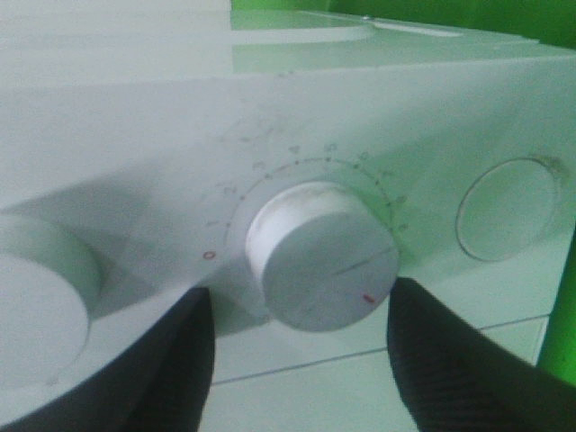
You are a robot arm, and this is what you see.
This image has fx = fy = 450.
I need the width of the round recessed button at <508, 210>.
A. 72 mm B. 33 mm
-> B
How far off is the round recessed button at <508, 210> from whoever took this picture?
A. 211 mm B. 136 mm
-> B
